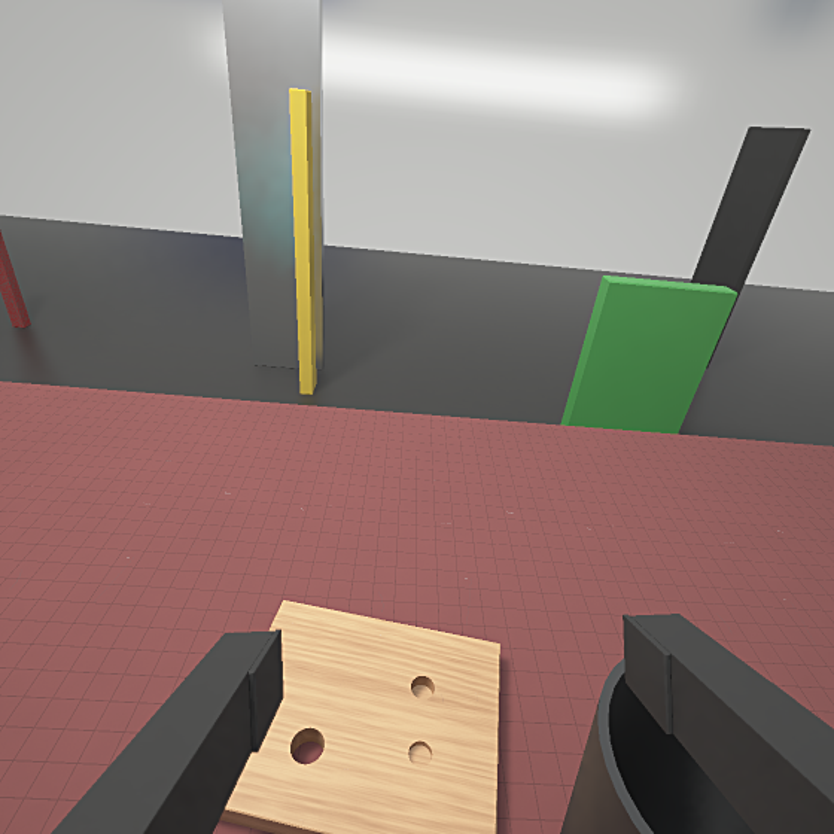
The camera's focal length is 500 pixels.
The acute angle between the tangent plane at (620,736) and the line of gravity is 6 deg.
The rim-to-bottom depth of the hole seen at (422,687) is 0.3 inches.
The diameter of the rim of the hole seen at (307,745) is 0.6 inches.
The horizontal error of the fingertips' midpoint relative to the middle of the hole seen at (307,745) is 2.3 inches.
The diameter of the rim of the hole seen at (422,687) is 0.5 inches.
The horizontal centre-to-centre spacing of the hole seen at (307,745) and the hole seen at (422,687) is 2.4 inches.
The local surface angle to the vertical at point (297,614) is 90 deg.
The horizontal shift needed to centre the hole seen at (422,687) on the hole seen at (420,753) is 1.2 inches.
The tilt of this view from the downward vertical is 59 deg.
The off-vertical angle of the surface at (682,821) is 6 deg.
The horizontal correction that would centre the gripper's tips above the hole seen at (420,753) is 1.2 inches.
